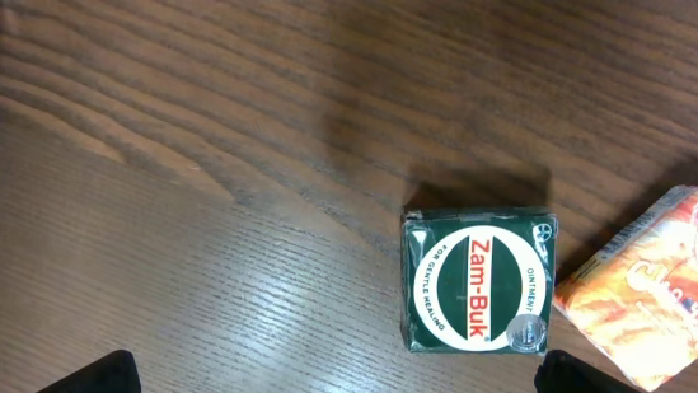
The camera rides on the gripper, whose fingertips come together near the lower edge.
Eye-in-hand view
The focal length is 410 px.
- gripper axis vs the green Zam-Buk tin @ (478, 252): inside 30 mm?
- no
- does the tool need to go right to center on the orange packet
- yes
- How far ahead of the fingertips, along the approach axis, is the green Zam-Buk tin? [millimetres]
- The remaining forward travel before the fingers are even with the green Zam-Buk tin is 80 mm.
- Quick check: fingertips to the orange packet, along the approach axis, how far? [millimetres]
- The approach depth from the fingertips to the orange packet is about 67 mm.
